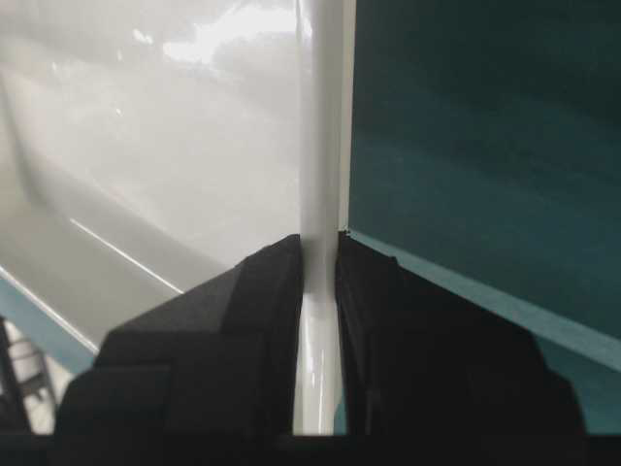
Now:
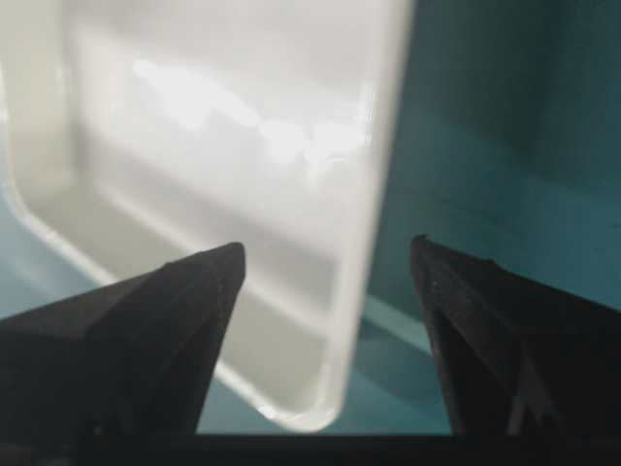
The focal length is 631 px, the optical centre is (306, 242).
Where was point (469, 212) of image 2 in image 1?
[548, 161]
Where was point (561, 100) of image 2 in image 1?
out of view
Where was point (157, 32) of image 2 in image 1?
out of view
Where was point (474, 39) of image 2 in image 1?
out of view
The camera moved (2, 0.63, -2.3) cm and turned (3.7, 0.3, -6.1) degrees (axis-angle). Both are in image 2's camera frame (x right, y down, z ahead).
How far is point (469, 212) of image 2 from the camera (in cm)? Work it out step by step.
In image 1: (548, 161)
Lens distortion: small
With the camera's turn undone = (548, 161) rotated by (-3.7, -0.3, 6.1) degrees = (548, 228)
Parallax in x = 548 - 469 = 79 px
Pixels from centre = 548 - 306 = 242 px
Depth = (focal length * move right - pixels from centre * move ahead) / parallax = (631 * 2 - 242 * (-2.3)) / 79 = (1262 - (-556.6)) / 79 = 1818.6 / 79 = 23.0 cm
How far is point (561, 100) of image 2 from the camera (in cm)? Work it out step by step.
In image 1: out of view, so can't triangulate
Depth ~ 19.3 cm
